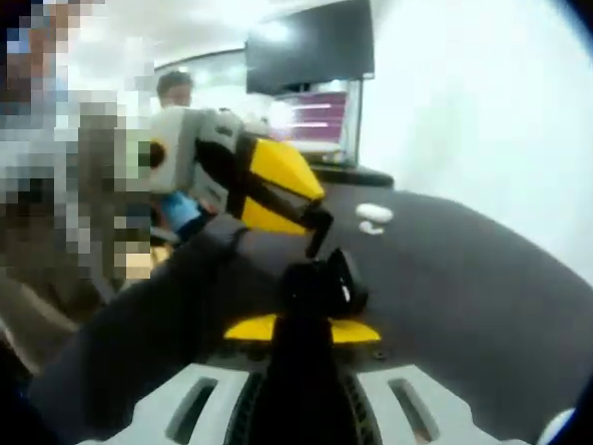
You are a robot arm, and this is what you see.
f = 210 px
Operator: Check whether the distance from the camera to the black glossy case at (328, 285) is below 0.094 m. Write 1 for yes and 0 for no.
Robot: 0
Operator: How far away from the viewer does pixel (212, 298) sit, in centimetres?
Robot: 13.9
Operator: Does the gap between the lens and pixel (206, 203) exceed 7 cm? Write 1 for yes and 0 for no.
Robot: 1
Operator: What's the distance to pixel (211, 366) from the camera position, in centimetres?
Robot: 6.2
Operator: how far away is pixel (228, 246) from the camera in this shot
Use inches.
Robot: 8.7
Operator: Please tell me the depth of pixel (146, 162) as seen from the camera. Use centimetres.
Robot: 13.7
